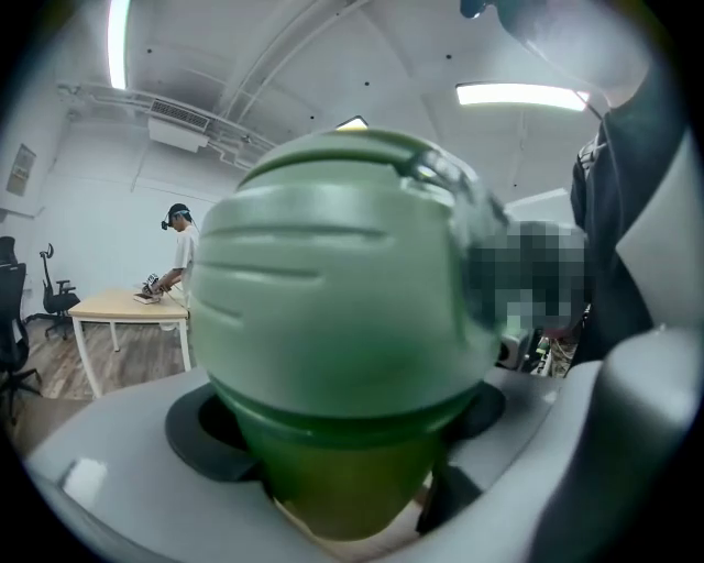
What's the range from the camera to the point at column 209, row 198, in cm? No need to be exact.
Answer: 227
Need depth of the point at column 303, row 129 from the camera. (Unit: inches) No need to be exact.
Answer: 93
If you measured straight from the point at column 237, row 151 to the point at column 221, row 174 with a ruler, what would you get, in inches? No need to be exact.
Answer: 25
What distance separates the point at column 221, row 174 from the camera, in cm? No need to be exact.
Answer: 231
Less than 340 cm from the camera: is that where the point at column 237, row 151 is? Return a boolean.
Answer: true
